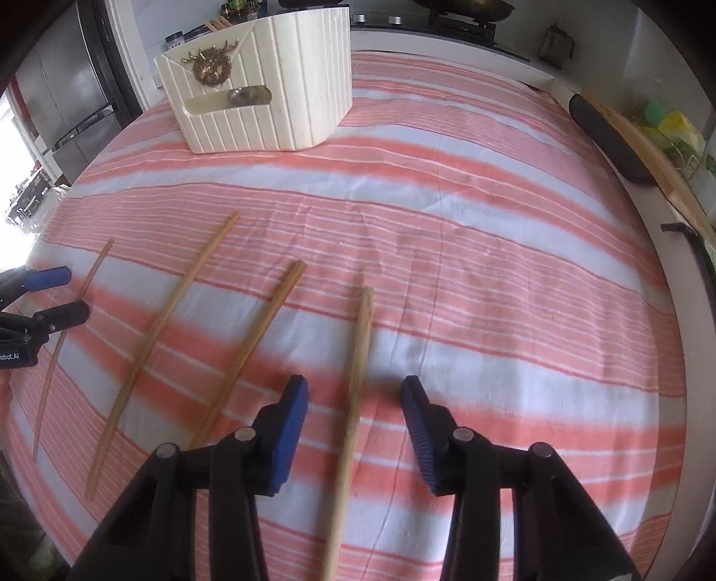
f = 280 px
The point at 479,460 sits 6 cm from the camera.
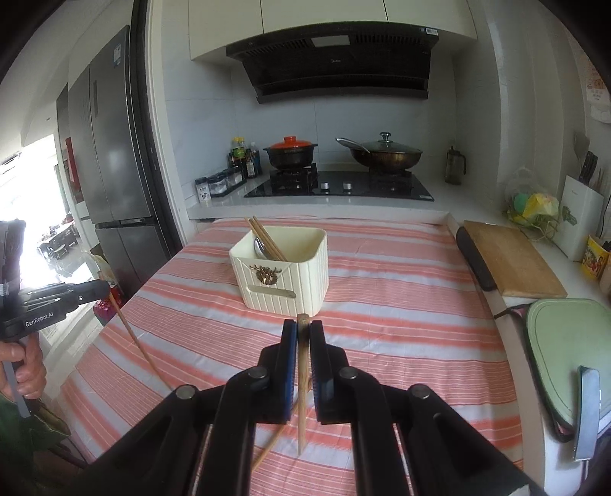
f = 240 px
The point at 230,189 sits 106 cm from the camera.
